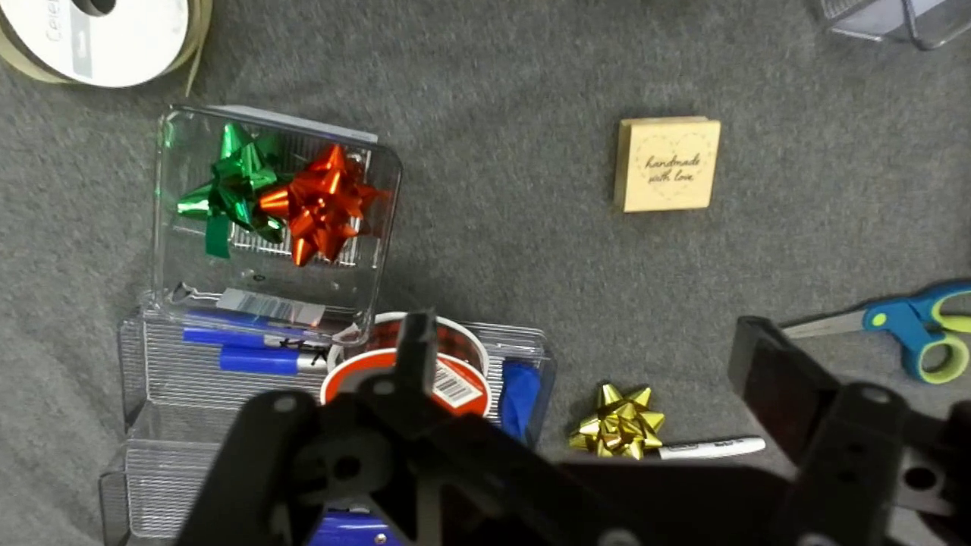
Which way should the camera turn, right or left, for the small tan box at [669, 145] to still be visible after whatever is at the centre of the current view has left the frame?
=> Right
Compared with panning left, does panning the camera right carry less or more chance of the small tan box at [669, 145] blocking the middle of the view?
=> More
